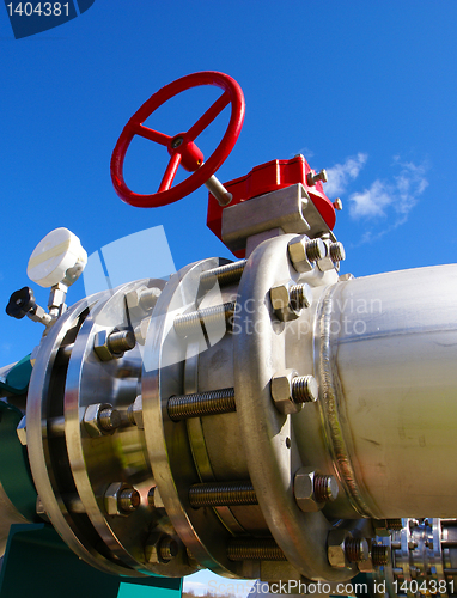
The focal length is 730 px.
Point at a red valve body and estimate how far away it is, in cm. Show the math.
Position in the image: (268, 184)
Edges: (208, 201), (320, 181)
Size in pixels = √((320 − 208)² + (201 − 181)²) = 114 px
Actual size ≈ 16.1 cm
Distance = focal length × actual size / size in pixels = 730 × 16.1 / 114 = 103.1 cm
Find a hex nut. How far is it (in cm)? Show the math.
Position in the image: (284, 392)
Edges: (281, 372), (287, 414)
Size in pixels = √((287 − 281)² + (414 − 372)²) = 42 px
Actual size ≈ 3.9 cm
Distance = focal length × actual size / size in pixels = 730 × 3.9 / 42 = 67.8 cm
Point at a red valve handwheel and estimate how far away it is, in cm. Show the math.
Position in the image: (181, 140)
Edges: (125, 201), (235, 80)
Size in pixels = √((235 − 125)² + (201 − 80)²) = 164 px
Actual size ≈ 21.4 cm
Distance = focal length × actual size / size in pixels = 730 × 21.4 / 164 = 95.3 cm
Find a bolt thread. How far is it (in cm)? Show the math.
Position in the image: (201, 404)
Edges: (168, 409), (233, 398)
Size in pixels = √((233 − 168)² + (409 − 398)²) = 66 px
Actual size ≈ 6.7 cm
Distance = focal length × actual size / size in pixels = 730 × 6.7 / 66 = 74.1 cm
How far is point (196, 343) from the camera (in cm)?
81.3
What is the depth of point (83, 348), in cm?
82.3
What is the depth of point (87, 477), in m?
0.770
